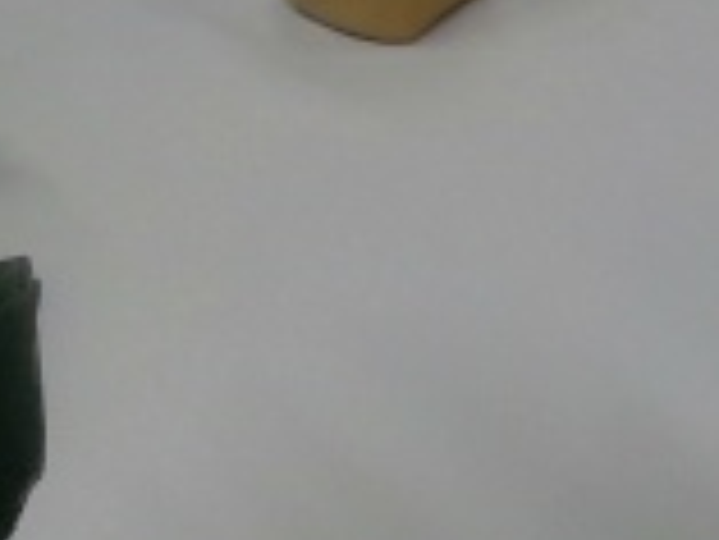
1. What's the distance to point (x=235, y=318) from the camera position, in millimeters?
Somewhere near 281 millimeters.
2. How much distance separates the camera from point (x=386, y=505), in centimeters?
The depth is 23.2 centimeters.
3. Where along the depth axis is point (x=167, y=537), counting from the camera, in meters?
0.236 meters.
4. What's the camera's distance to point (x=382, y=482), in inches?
It's 9.3 inches away.
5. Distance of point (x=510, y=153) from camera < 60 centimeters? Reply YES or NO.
YES
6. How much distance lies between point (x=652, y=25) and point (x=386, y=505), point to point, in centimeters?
About 20.3 centimeters.
